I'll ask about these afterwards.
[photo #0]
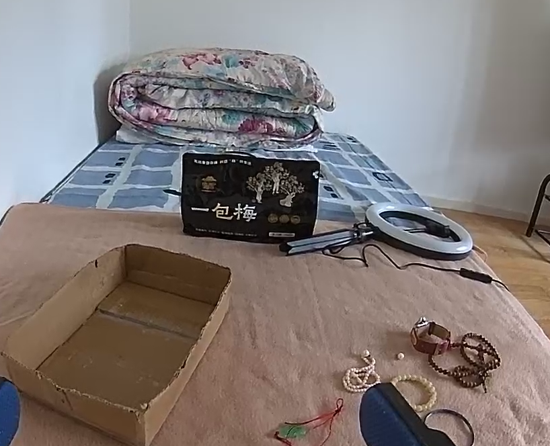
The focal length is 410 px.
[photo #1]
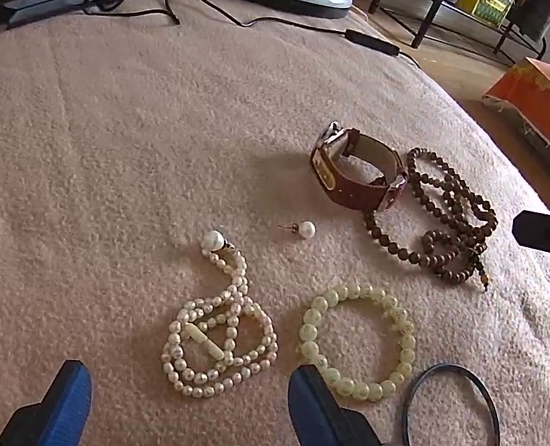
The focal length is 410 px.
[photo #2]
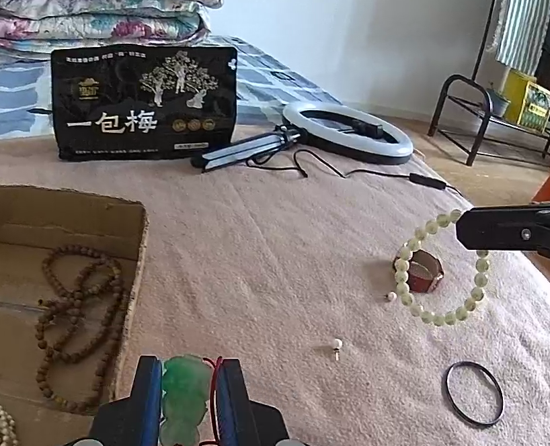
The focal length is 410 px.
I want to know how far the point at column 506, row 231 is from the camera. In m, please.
approx. 0.17 m
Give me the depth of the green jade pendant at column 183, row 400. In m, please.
approx. 0.11 m
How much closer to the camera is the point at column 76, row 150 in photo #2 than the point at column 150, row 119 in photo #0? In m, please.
0.80 m
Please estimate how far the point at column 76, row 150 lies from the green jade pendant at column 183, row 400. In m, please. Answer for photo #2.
approx. 0.47 m
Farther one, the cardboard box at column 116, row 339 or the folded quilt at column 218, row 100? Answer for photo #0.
the folded quilt
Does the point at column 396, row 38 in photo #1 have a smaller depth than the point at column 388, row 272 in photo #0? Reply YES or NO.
NO
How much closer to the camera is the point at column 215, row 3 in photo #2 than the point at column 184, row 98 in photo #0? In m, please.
0.19 m
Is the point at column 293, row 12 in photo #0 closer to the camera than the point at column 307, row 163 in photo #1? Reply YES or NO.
NO
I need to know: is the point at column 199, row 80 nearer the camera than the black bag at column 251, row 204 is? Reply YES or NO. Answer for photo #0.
NO
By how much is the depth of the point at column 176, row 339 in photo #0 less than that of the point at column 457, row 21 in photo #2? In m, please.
1.56 m
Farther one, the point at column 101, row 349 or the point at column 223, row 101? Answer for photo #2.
the point at column 223, row 101
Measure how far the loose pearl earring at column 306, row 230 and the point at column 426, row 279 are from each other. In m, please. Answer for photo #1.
approx. 0.08 m
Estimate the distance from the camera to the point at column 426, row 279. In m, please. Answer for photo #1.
approx. 0.22 m
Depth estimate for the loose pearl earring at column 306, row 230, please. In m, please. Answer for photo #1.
approx. 0.21 m
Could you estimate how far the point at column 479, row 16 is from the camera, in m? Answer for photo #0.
approx. 1.74 m
